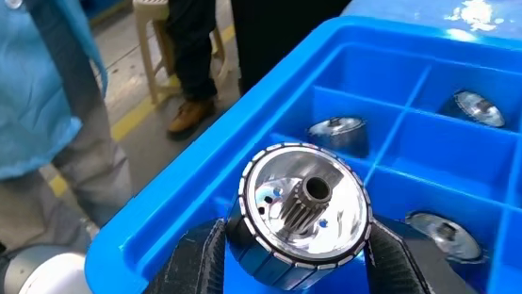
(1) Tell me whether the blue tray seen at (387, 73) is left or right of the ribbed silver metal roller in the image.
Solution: Right
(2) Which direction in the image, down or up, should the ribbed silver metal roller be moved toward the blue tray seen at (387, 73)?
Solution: Up
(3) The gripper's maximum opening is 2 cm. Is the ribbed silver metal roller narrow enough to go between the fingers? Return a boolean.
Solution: False
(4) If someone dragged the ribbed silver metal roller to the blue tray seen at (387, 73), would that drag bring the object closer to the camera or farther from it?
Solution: Farther
